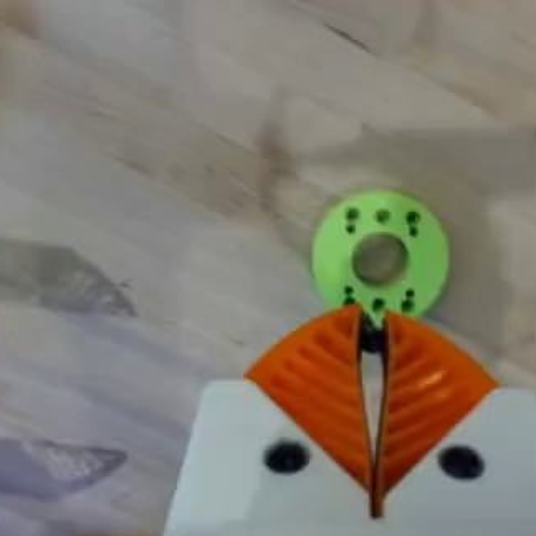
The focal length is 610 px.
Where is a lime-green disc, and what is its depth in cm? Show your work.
Pixel: (376, 214)
Edge pixels: (313, 258), (447, 258)
Size in the image = 447 - 313 = 134 px
Physical size ≈ 8.5 cm
Depth = focal length * physical size / size in the image = 610 * 8.5 / 134 = 38.7 cm
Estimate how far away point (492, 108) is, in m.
0.381
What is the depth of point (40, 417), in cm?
42.5
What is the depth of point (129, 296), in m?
0.405
